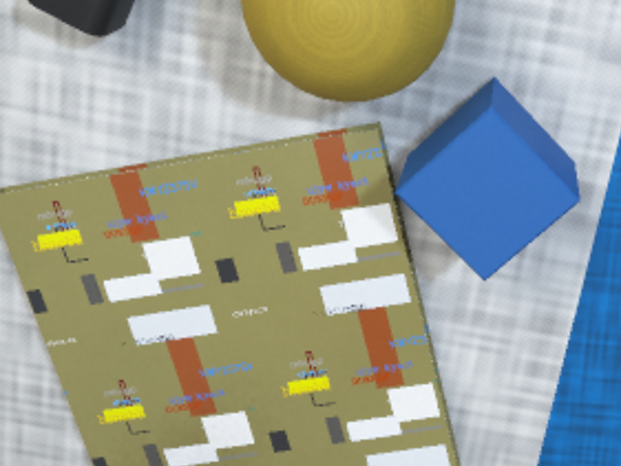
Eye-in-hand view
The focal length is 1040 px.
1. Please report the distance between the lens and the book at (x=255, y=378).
431 millimeters
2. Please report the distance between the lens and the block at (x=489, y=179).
345 millimeters
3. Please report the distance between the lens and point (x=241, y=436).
443 millimeters
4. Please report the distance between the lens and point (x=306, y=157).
392 millimeters
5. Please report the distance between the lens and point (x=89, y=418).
453 millimeters
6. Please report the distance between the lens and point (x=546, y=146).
361 millimeters
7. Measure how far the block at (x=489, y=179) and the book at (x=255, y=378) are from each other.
141 millimeters
